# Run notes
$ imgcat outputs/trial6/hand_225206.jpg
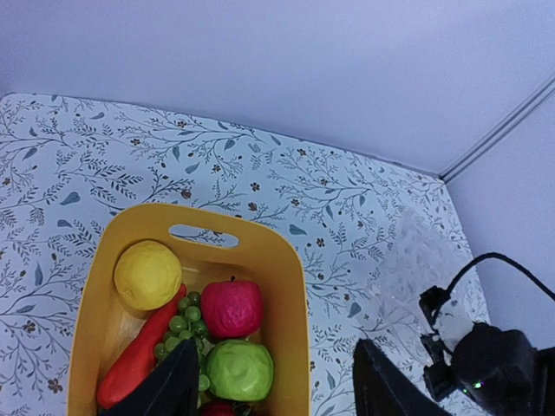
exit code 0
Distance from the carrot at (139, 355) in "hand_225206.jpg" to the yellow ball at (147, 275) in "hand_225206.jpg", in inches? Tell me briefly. About 3.5 inches.
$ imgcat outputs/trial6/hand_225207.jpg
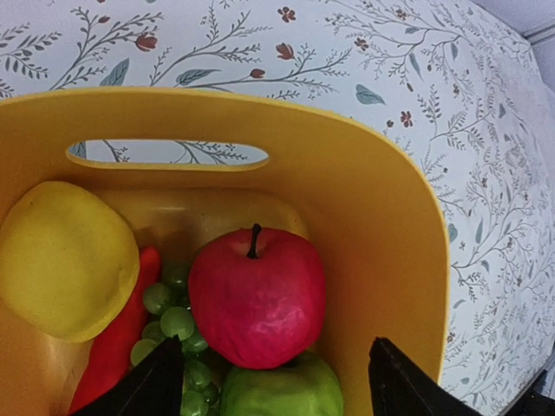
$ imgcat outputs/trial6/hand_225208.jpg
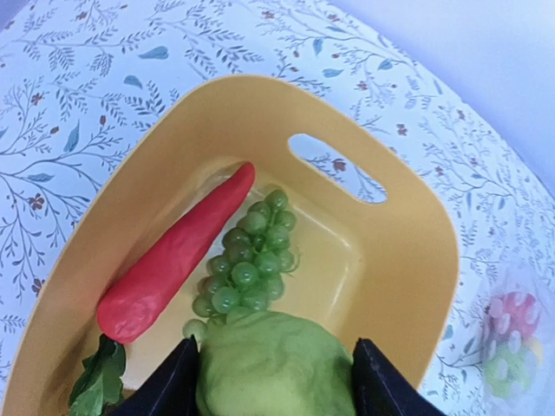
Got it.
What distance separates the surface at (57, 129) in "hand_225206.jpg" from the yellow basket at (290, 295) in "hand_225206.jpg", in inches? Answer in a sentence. It comes to 17.4 inches.
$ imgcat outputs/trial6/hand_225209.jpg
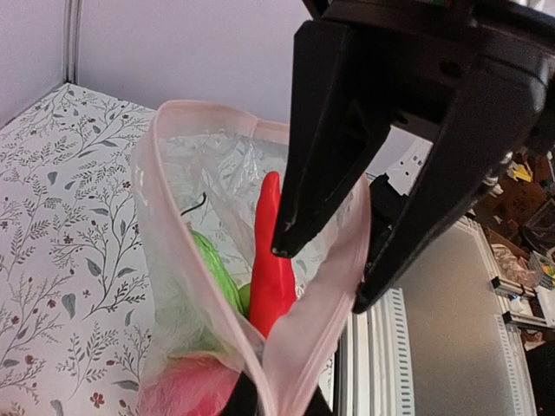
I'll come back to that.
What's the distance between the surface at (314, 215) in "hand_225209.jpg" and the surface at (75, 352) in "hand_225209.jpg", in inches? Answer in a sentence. It comes to 13.0 inches.
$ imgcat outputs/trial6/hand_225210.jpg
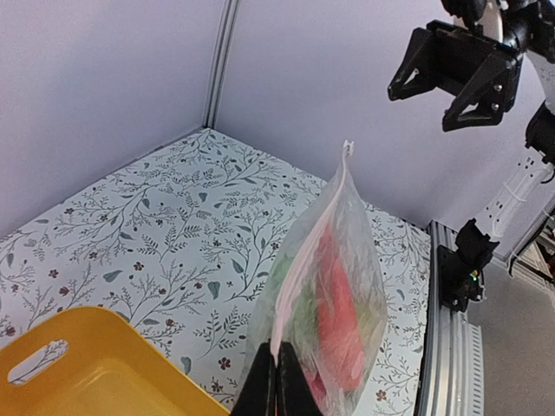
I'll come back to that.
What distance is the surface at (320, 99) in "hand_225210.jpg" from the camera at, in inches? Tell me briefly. Close to 28.6 inches.
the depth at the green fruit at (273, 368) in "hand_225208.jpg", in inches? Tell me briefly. About 2.8 inches.
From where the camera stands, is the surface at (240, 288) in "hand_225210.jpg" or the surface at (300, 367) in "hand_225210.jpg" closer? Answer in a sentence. The surface at (300, 367) in "hand_225210.jpg" is closest.
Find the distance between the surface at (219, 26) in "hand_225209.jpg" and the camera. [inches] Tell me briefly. About 20.1 inches from the camera.
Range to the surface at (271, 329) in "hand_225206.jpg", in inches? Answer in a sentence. Its depth is about 12.9 inches.
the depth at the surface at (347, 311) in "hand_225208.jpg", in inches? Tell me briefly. Somewhere near 9.9 inches.
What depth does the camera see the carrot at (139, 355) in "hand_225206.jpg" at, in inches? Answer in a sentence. The carrot at (139, 355) in "hand_225206.jpg" sits about 10.3 inches away.
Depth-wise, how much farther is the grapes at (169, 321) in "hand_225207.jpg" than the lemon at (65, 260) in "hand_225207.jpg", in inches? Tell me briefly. 1.6 inches farther.
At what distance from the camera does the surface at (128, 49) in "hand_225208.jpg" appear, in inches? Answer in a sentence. It's roughly 9.8 inches from the lens.
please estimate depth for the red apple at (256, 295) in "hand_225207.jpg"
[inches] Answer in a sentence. That's 4.9 inches.
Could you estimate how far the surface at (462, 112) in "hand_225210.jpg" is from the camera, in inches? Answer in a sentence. It's roughly 7.6 inches from the lens.
